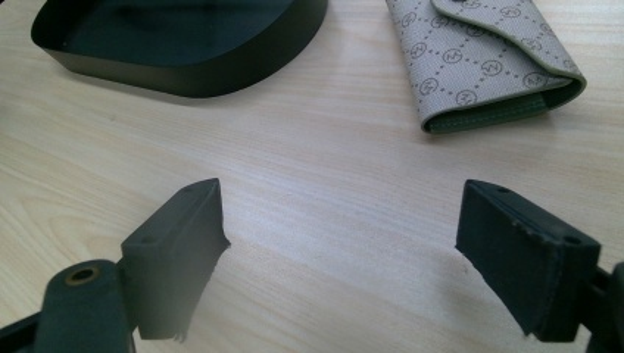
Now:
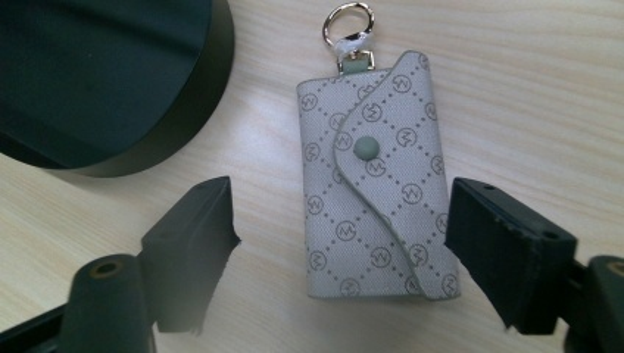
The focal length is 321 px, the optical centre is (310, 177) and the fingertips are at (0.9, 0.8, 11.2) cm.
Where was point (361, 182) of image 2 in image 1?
[460, 12]
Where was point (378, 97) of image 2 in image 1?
out of view
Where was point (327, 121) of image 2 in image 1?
out of view
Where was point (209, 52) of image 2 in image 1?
out of view
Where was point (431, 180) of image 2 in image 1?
[526, 4]
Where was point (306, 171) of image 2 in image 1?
[405, 34]
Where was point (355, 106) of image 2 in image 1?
out of view
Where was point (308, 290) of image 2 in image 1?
[421, 119]
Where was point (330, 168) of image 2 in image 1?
[428, 21]
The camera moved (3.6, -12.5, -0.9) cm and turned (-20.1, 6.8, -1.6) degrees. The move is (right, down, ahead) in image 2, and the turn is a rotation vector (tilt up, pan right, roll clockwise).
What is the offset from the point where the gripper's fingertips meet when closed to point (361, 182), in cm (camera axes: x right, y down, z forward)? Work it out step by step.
Same point in image 1: (460, 12)
Lens distortion: small
With the camera's turn undone = (460, 12) rotated by (20.1, -6.8, 1.6) degrees = (459, -148)
Parallax in y = -148 − 182 = -330 px
Pixels from centre = -148 − 177 = -325 px
Depth = (focal length × move down − pixels from centre × move ahead) / parallax = (321 × (-12.5) − (-325) × (-0.9)) / (-330) = (-4012.5 − 292.5) / (-330) = -4305 / (-330) = 13.0 cm
Right of the camera = (x − centre x) × depth / focal length = (361 − 310) × 13.0 / 321 = 2.1 cm
Down from the camera = (y − centre y) × depth / focal length = (182 − 177) × 13.0 / 321 = 0.2 cm
Offset = (right, down, depth) − fingertips = (2.1, 0.2, 13.0) − (0.9, 0.8, 11.2) = (1.2, -0.6, 1.8) cm
Between the fingers? no
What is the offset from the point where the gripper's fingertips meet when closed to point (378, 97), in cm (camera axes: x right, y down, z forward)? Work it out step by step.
Same point in image 1: out of view, so can't triangulate
Depth by eye ≈ 13.6 cm
Right of the camera = (x − centre x) × depth / focal length = (378 − 310) × 13.6 / 321 = 2.9 cm
Down from the camera = (y − centre y) × depth / focal length = (97 − 177) × 13.6 / 321 = -3.4 cm
Offset = (right, down, depth) − fingertips = (2.9, -3.4, 13.6) − (0.9, 0.8, 11.2) = (2.0, -4.2, 2.4) cm
Between the fingers? no
